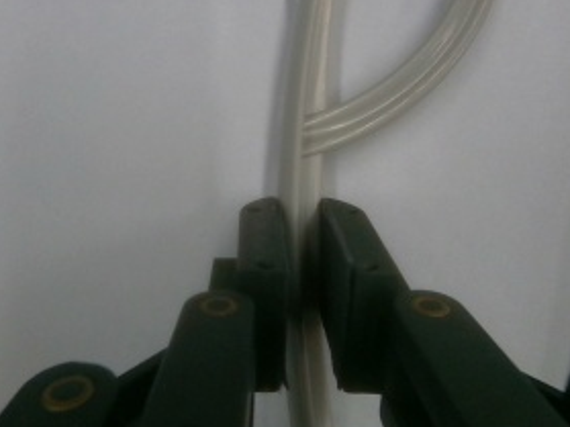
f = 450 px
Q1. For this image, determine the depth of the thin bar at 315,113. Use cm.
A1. 9.5 centimeters

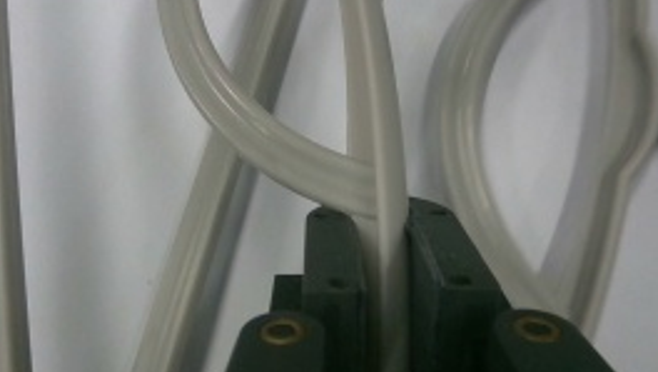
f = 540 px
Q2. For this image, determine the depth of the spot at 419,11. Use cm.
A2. 16.1 centimeters

